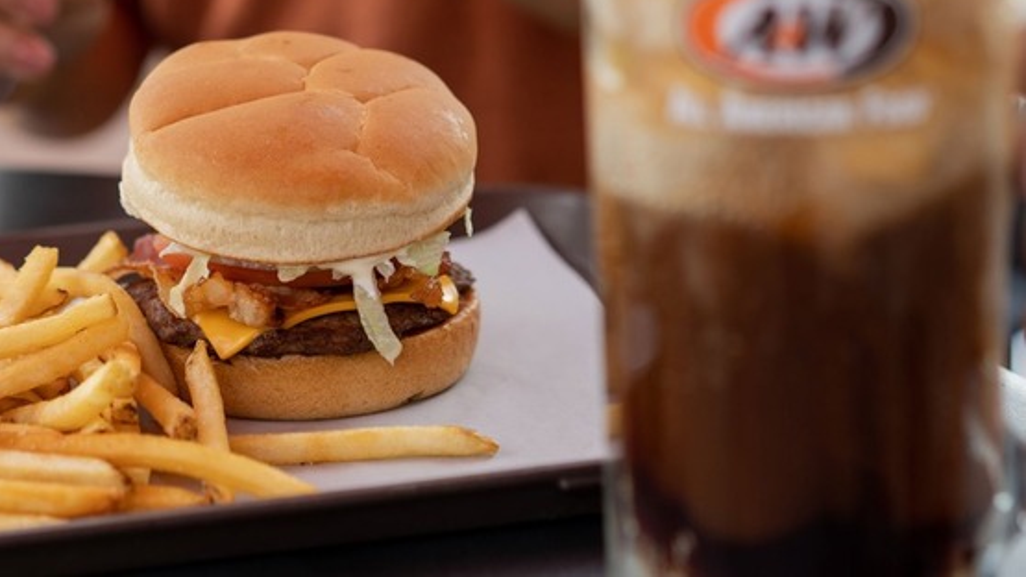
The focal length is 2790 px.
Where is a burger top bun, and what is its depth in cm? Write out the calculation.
Pixel: (294, 150)
Edges: (132, 147), (472, 154)
Apparent size = sqrt((472 - 132)**2 + (154 - 147)**2) = 340 px
True size ~ 10.3 cm
Depth = focal length * true size / apparent size = 2790 * 10.3 / 340 = 84.5 cm
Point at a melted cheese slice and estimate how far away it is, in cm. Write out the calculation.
Pixel: (246, 333)
Edges: (202, 333), (457, 291)
Apparent size = sqrt((457 - 202)**2 + (333 - 291)**2) = 258 px
True size ~ 7.8 cm
Depth = focal length * true size / apparent size = 2790 * 7.8 / 258 = 84.3 cm
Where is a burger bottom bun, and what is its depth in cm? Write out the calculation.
Pixel: (344, 376)
Edges: (178, 380), (474, 354)
Apparent size = sqrt((474 - 178)**2 + (380 - 354)**2) = 297 px
True size ~ 9.0 cm
Depth = focal length * true size / apparent size = 2790 * 9.0 / 297 = 84.5 cm
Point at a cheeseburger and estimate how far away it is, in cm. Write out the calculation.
Pixel: (302, 224)
Edges: (220, 43), (387, 405)
Apparent size = sqrt((387 - 220)**2 + (405 - 43)**2) = 399 px
True size ~ 12.1 cm
Depth = focal length * true size / apparent size = 2790 * 12.1 / 399 = 84.6 cm
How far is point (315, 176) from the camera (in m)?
0.83
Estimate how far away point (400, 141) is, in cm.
84.4
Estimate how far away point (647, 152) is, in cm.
59.1
